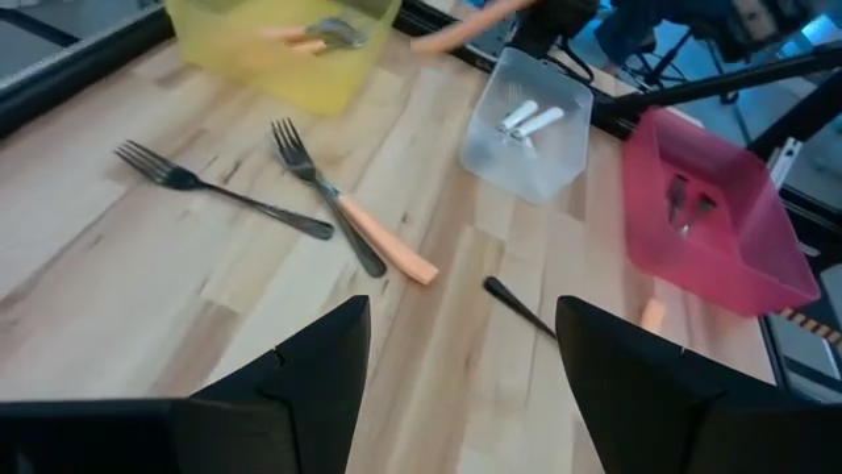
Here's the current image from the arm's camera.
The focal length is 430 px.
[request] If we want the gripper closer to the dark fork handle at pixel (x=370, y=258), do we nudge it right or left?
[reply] Left
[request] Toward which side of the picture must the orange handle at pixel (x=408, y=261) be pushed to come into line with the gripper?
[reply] Right
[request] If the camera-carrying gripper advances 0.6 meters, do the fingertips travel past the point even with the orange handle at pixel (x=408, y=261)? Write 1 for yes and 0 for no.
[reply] 1
